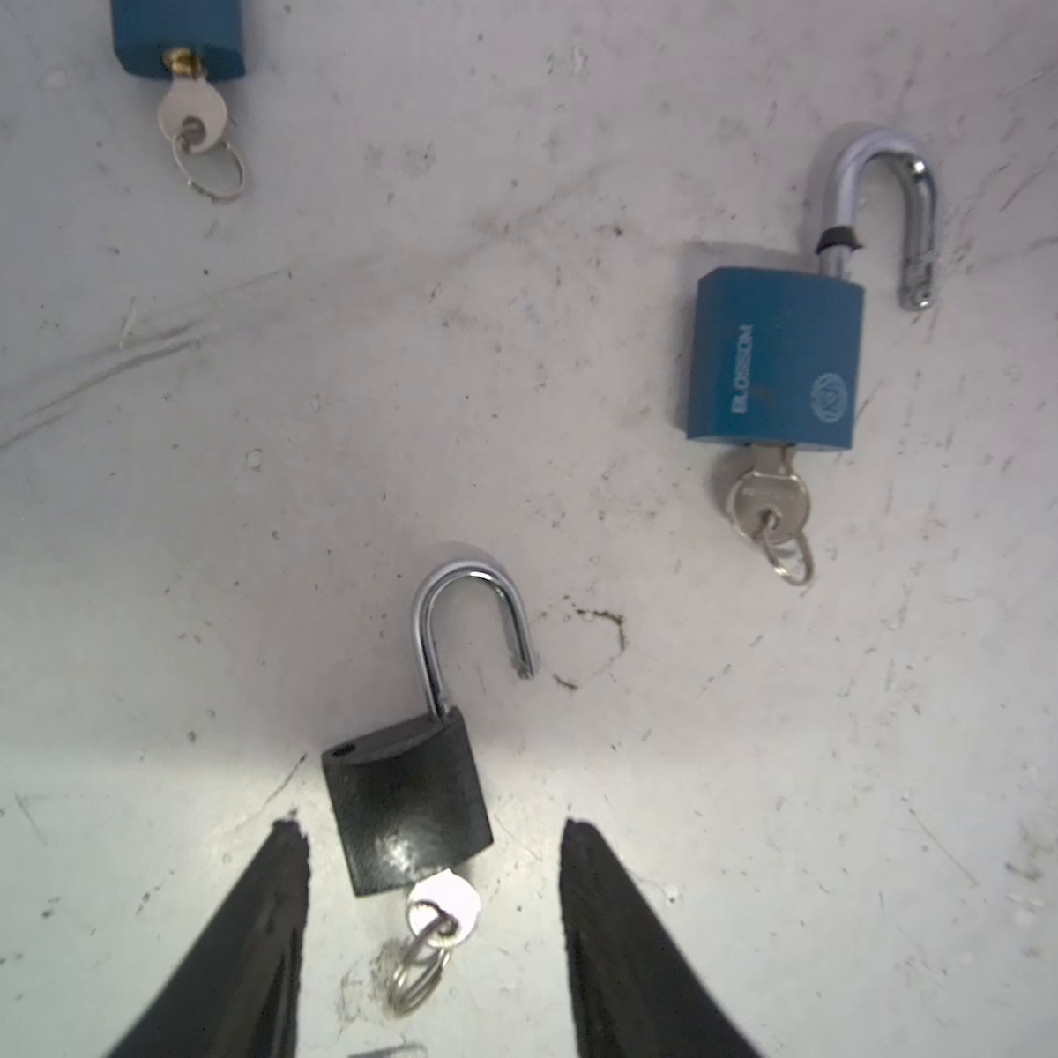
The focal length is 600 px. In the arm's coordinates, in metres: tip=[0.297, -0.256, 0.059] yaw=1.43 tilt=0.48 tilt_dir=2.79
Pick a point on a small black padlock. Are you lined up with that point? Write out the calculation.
Small black padlock: pixel (406, 816)
Going straight down, the gripper lands at: (420, 782)
Error right in the picture ≈ -0.003 m
Error up in the picture ≈ -0.007 m
Picture right, in the arm's axes = (cos(yaw), sin(yaw)) = (cos(1.43), sin(1.43)) = (0.140, 0.990)
Picture up, in the arm's axes = (-sin(yaw), cos(yaw)) = (-0.990, 0.140)
Move = error right × picture right + error up × picture up = -0.003 × (0.140, 0.990) + (-0.007) × (-0.990, 0.140) = (0.007, -0.004) m
Target = tip + move = (0.297, -0.256) + (0.007, -0.004) = (0.304, -0.260) m
Length of the move = √(0.007² + (-0.004)²) = 0.008 m
Lined up (within 0.02 m)? 0.008 < 0.02, so yes
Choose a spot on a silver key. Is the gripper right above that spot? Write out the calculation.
Silver key: pixel (446, 902)
Going straight down, the gripper lands at: (420, 782)
Error right in the picture ≈ 0.008 m
Error up in the picture ≈ -0.032 m
Picture right, in the arm's axes = (cos(yaw), sin(yaw)) = (cos(1.43), sin(1.43)) = (0.140, 0.990)
Picture up, in the arm's axes = (-sin(yaw), cos(yaw)) = (-0.990, 0.140)
Move = error right × picture right + error up × picture up = 0.008 × (0.140, 0.990) + (-0.032) × (-0.990, 0.140) = (0.033, 0.003) m
Target = tip + move = (0.297, -0.256) + (0.033, 0.003) = (0.330, -0.253) m
Length of the move = √(0.033² + 0.003²) = 0.033 m
Lined up (within 0.02 m)? 0.033 ≥ 0.02, so no
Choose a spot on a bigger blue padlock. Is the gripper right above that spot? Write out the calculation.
Bigger blue padlock: pixel (768, 358)
Going straight down, the gripper lands at: (420, 782)
Error right in the picture ≈ 0.075 m
Error up in the picture ≈ 0.083 m
Picture right, in the arm's axes = (cos(yaw), sin(yaw)) = (cos(1.43), sin(1.43)) = (0.140, 0.990)
Picture up, in the arm's axes = (-sin(yaw), cos(yaw)) = (-0.990, 0.140)
Move = error right × picture right + error up × picture up = 0.075 × (0.140, 0.990) + 0.083 × (-0.990, 0.140) = (-0.072, 0.086) m
Target = tip + move = (0.297, -0.256) + (-0.072, 0.086) = (0.225, -0.170) m
Length of the move = √((-0.072)² + 0.086²) = 0.112 m
Lined up (within 0.02 m)? 0.112 ≥ 0.02, so no
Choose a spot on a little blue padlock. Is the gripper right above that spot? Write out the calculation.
Little blue padlock: pixel (177, 36)
Going straight down, the gripper lands at: (420, 782)
Error right in the picture ≈ -0.048 m
Error up in the picture ≈ 0.141 m
Picture right, in the arm's axes = (cos(yaw), sin(yaw)) = (cos(1.43), sin(1.43)) = (0.140, 0.990)
Picture up, in the arm's axes = (-sin(yaw), cos(yaw)) = (-0.990, 0.140)
Move = error right × picture right + error up × picture up = -0.048 × (0.140, 0.990) + 0.141 × (-0.990, 0.140) = (-0.146, -0.028) m
Target = tip + move = (0.297, -0.256) + (-0.146, -0.028) = (0.151, -0.284) m
Length of the move = √((-0.146)² + (-0.028)²) = 0.149 m
Lined up (within 0.02 m)? 0.149 ≥ 0.02, so no
